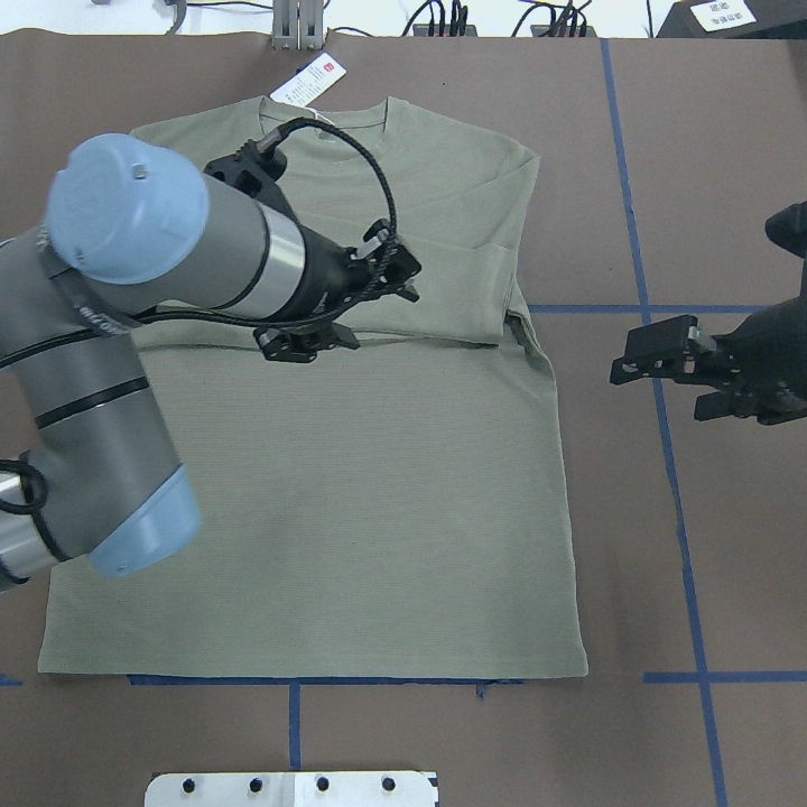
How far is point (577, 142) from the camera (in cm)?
98.6
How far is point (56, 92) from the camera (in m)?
1.002
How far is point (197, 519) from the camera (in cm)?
50.6
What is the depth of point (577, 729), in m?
0.744
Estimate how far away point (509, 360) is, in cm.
87.7
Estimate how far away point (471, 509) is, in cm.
81.7
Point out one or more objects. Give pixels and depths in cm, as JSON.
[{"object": "aluminium frame post", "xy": [298, 25], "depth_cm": 98.9}, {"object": "black labelled box", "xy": [703, 19], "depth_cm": 110.6}, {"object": "white paper hang tag", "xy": [317, 75], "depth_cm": 101.7}]
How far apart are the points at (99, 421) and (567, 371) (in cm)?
57.9
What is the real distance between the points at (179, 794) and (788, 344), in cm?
61.5
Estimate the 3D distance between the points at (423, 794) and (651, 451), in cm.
42.4
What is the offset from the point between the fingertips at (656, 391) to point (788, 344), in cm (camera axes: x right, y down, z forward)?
1.9, -2.9, -15.9
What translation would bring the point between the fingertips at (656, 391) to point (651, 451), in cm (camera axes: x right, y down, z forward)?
6.8, 6.2, 16.9
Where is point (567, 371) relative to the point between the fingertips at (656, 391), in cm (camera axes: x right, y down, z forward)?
-1.2, -2.5, 20.1
